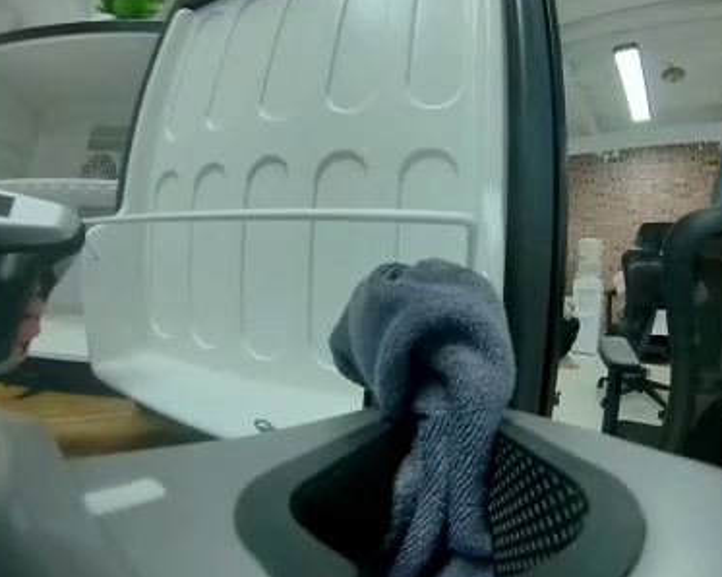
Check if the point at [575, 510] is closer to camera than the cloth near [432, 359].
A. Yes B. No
A

